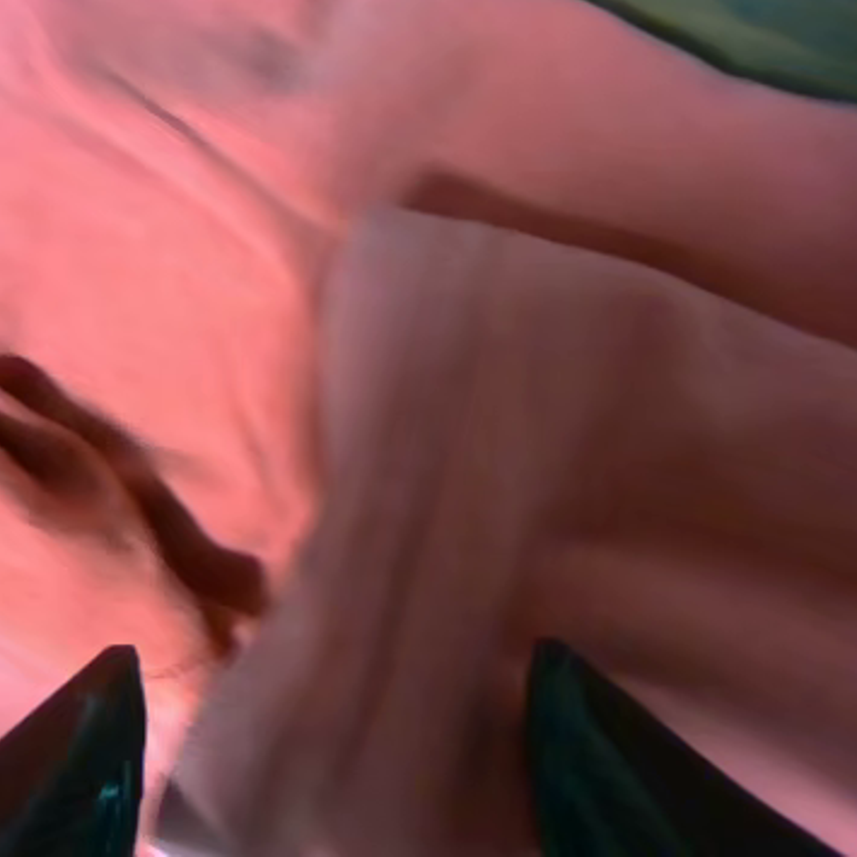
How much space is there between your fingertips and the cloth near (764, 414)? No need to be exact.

The cloth near (764, 414) is 7cm away.

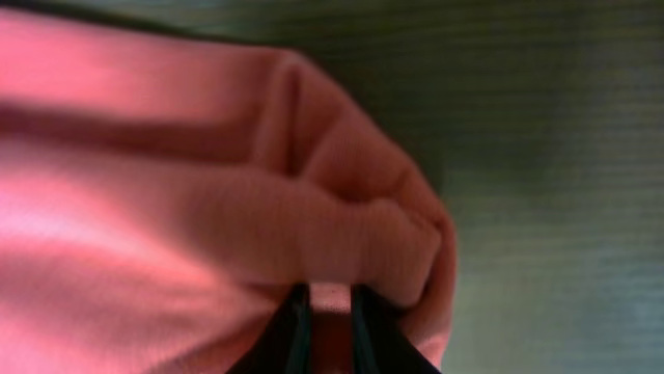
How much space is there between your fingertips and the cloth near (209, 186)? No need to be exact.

The cloth near (209, 186) is 5cm away.

